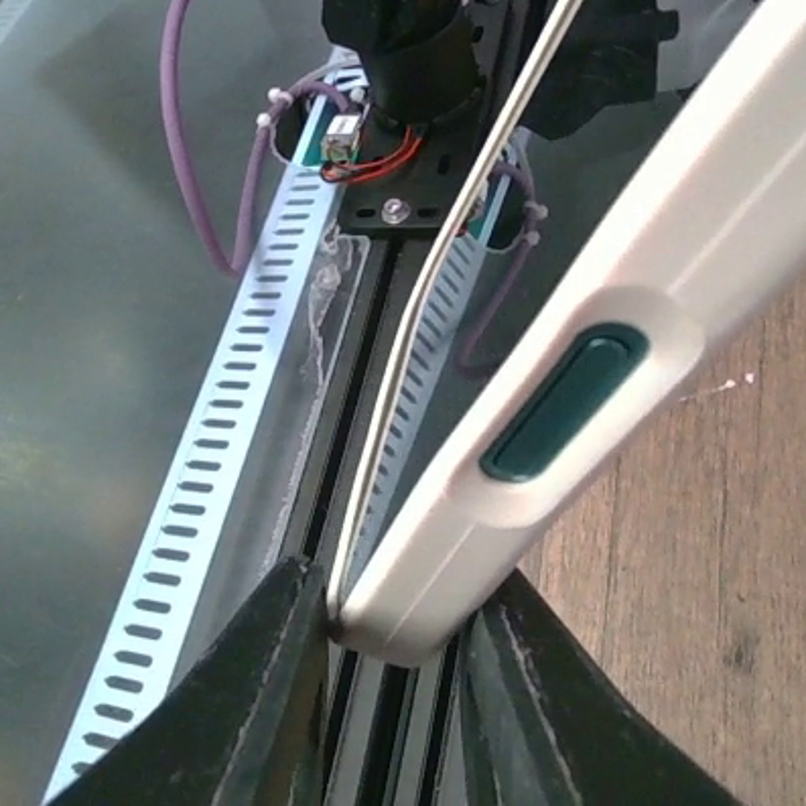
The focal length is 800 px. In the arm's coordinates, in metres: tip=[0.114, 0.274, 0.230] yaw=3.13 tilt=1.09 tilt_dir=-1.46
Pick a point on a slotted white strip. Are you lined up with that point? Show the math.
Slotted white strip: pixel (126, 689)
Spot straight below the gripper: (395, 604)
Error right in the image ≈ -0.168 m
Error up in the image ≈ 0.040 m, after correcting for the viewing angle (in raw pixels, the point is below the landing spot)
Image right, in the arm's axes = (cos(yaw), sin(yaw)) = (cos(3.13), sin(3.13)) = (-1.000, 0.012)
Image up, in the arm's axes = (-sin(yaw), cos(yaw)) = (-0.012, -1.000)
Move = error right × image right + error up × image up = -0.168 × (-1.000, 0.012) + 0.040 × (-0.012, -1.000) = (0.168, -0.042) m
Goal = tip + move = (0.114, 0.274) + (0.168, -0.042) = (0.282, 0.232) m
Length of the move = √(0.168² + (-0.042)²) = 0.173 m
Lined up (within 0.02 m)? 0.173 ≥ 0.02, so no
